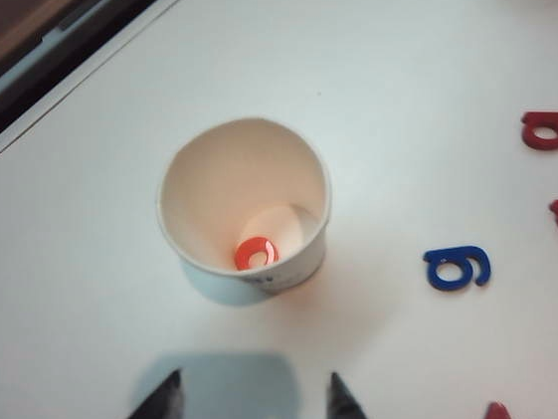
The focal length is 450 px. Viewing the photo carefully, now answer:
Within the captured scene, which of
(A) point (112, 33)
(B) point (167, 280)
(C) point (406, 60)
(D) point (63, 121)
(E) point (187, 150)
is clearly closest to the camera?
(E) point (187, 150)

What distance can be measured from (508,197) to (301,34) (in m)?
0.18

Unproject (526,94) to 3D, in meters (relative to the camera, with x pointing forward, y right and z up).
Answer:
(0.269, 0.150, 0.070)

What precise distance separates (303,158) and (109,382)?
170 mm

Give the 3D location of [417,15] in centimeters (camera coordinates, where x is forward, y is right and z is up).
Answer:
(30.5, 9.4, 13.2)

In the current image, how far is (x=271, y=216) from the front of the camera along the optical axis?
26.9cm

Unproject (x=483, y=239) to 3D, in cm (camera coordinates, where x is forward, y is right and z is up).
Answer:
(24.4, 11.3, -1.6)

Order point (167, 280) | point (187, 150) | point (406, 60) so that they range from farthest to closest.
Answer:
1. point (406, 60)
2. point (167, 280)
3. point (187, 150)

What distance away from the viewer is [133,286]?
277 mm

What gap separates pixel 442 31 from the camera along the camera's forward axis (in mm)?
297

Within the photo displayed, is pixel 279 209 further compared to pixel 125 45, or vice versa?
pixel 125 45

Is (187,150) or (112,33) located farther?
(112,33)

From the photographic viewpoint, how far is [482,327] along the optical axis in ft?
0.75

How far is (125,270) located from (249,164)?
114 mm

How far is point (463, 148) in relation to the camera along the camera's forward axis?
265 millimetres

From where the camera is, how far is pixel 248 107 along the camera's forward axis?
1.007 feet

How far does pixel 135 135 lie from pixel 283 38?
0.12 m

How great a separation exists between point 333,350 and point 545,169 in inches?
6.16

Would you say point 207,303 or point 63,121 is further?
point 63,121

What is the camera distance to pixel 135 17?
359mm

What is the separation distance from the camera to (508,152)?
10.17 inches

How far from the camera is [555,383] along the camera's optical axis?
0.703 feet

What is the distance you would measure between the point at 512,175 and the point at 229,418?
0.674ft
